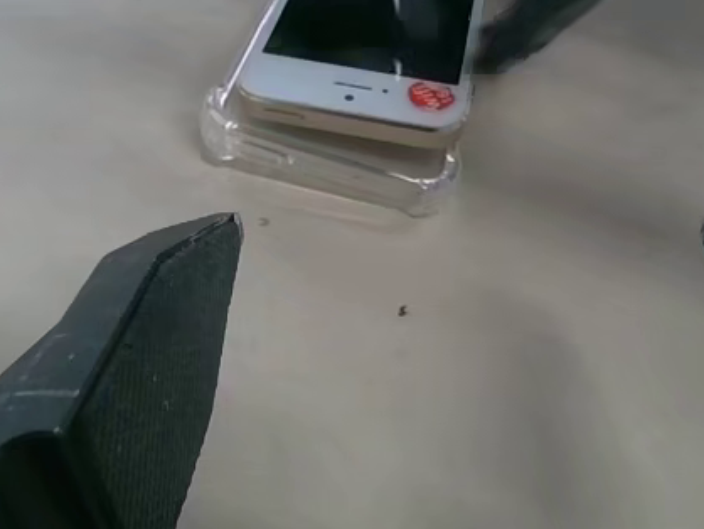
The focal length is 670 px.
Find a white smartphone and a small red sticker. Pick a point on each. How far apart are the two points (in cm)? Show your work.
White smartphone: pixel (361, 49), depth: about 16.5 cm
Small red sticker: pixel (425, 95), depth: about 15.6 cm
Gap in the image plane: about 2.0 cm
Depth gap = 16.5 - 15.6 = 0.9 cm
Distance = sqrt(gap in the image plane^2 + depth gap^2) = sqrt(2.0^2 + 0.9^2) = 2.2 cm
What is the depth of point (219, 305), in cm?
9.2
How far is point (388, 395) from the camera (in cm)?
12.1
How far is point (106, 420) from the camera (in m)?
0.060
